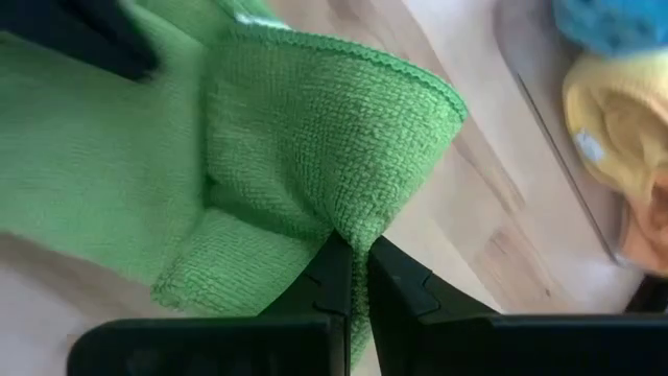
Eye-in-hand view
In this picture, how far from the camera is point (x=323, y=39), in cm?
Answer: 10
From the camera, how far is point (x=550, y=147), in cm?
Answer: 21
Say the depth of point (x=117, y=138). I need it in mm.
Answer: 113
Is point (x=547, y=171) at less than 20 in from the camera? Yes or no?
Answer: yes
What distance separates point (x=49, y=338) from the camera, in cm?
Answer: 12
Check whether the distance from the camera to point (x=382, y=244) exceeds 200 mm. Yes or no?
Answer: no
